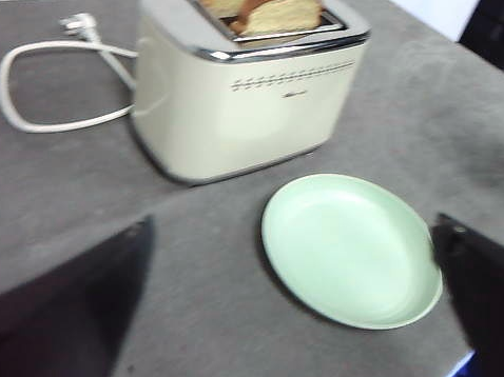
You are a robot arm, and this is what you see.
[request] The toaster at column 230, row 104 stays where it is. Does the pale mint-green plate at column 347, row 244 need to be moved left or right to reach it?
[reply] left
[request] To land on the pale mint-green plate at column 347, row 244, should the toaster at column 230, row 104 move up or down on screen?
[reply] down
